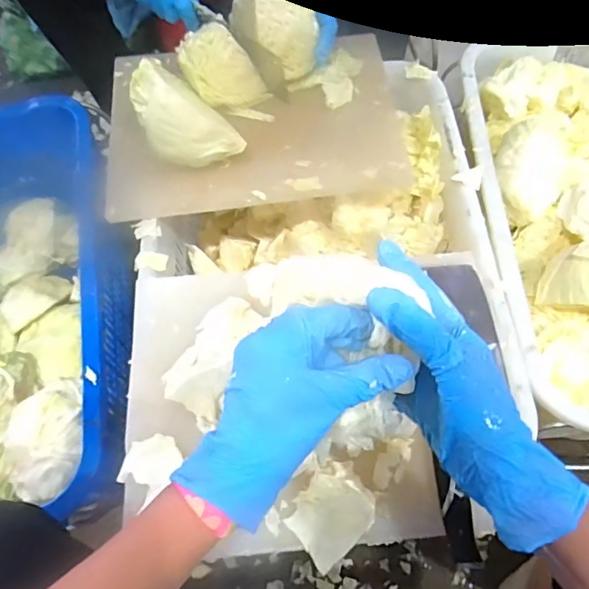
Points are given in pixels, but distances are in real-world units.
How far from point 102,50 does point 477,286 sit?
0.712 m

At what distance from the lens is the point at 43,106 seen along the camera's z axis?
2.548ft

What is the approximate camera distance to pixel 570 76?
2.525 feet

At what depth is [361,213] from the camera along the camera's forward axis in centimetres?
71.3

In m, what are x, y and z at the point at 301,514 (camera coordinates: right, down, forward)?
(0.006, 0.203, 0.465)

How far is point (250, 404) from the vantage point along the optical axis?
30.2 centimetres

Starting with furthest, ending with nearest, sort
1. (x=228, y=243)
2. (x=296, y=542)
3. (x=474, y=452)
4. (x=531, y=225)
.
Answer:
(x=228, y=243)
(x=531, y=225)
(x=296, y=542)
(x=474, y=452)

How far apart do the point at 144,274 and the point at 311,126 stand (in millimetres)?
309

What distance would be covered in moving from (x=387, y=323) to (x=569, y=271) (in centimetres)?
40.8

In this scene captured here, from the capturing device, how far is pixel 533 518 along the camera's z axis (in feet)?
0.927

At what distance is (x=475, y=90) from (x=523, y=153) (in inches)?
5.70

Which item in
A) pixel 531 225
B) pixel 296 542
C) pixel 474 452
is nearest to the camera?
pixel 474 452

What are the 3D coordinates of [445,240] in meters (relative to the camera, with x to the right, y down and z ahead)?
(0.204, -0.073, 0.684)

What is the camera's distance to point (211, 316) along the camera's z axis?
0.538 meters

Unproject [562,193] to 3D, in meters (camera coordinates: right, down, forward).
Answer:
(0.350, -0.132, 0.658)

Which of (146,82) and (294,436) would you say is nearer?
(294,436)

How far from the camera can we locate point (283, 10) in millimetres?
670

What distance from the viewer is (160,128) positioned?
62.9 centimetres

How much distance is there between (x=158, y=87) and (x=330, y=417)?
0.481 m

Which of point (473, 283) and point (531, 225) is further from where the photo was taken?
point (531, 225)

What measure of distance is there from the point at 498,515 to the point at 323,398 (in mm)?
122

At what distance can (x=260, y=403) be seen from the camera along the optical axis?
301mm

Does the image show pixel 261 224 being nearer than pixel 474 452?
No
